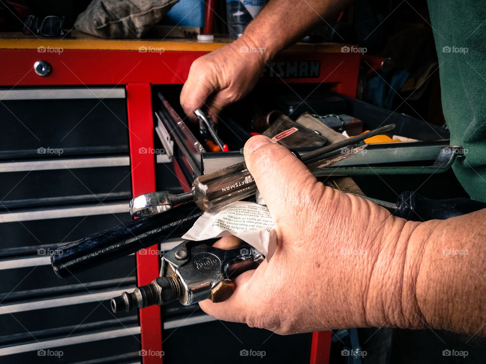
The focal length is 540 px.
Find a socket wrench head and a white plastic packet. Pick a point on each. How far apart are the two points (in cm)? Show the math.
Socket wrench head: pixel (157, 202), depth ≈ 52.6 cm
White plastic packet: pixel (238, 225), depth ≈ 50.9 cm
Offset in the image plane ≈ 8.2 cm
Depth offset = 52.6 − 50.9 = 1.7 cm
Straight-line distance = √(offset in the image plane² + depth offset²) = √(8.2² + 1.7²) = 8.4 cm
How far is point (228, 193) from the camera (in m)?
0.547
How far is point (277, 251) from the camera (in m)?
0.506
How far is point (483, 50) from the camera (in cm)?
57.9
